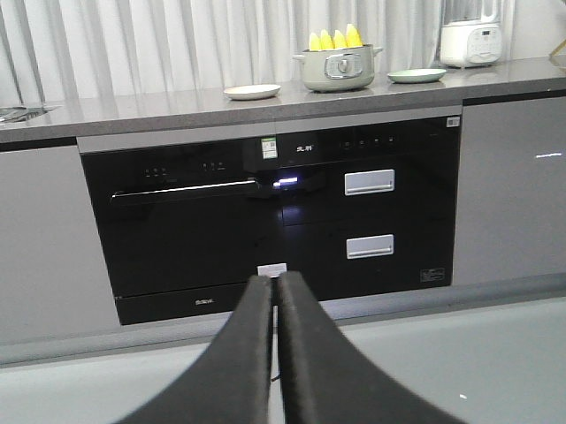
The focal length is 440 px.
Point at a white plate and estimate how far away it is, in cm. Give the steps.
Position in the image: (262, 90)
Edge pixels: (225, 94), (279, 90)
Apparent span = sqrt((279 - 225)^2 + (94 - 90)^2) = 54 px
Real span: about 17.7 cm
Distance from the camera = focal length * real span / apparent span = 440 * 17.7 / 54 = 144.2 cm
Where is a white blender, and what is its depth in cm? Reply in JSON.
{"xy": [470, 35], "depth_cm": 170.4}
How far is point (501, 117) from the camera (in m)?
1.39
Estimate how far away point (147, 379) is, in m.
1.43
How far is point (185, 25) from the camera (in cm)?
180.5
